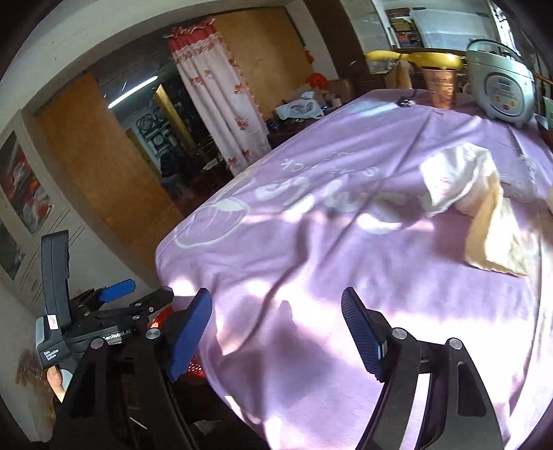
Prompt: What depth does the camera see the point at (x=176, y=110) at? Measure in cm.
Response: It's about 296 centimetres away.

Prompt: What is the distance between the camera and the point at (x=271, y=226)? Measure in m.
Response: The depth is 0.28 metres.

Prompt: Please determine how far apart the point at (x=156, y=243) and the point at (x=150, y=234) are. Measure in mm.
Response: roughly 89 millimetres

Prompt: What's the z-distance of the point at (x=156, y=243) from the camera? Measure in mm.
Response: Looks like 1525 millimetres.

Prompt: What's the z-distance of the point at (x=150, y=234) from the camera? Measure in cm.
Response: 148 centimetres or so.

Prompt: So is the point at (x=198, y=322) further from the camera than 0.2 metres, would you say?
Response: No

